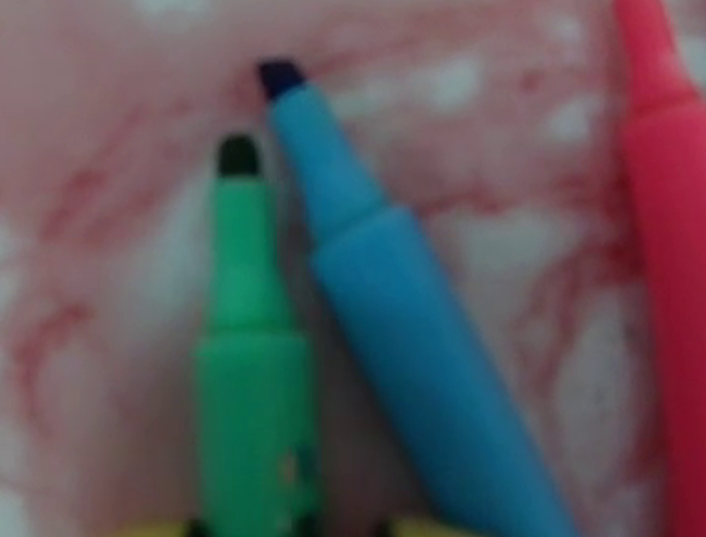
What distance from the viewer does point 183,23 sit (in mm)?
108

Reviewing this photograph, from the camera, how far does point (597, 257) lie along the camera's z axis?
0.356ft

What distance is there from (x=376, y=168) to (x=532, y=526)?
0.174 ft

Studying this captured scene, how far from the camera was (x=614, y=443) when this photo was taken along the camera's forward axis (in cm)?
10.5

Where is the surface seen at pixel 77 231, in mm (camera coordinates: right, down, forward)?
(-38, -5, 103)

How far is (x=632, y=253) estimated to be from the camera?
0.357 ft

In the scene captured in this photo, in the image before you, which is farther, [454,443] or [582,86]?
[582,86]

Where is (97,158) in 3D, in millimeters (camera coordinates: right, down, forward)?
(-36, -15, 105)

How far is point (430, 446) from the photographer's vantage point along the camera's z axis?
0.093 m

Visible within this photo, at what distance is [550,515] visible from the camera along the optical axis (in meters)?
0.091

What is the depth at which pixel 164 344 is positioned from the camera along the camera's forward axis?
4.02 inches

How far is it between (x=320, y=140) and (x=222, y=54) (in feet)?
0.075

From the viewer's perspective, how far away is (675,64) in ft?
0.336

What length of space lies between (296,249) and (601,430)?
0.166ft

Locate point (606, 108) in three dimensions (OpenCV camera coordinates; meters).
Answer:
(0.039, -0.023, 0.112)

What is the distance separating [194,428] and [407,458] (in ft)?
0.093

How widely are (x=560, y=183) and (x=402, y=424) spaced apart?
0.042m

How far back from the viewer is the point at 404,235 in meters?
0.095
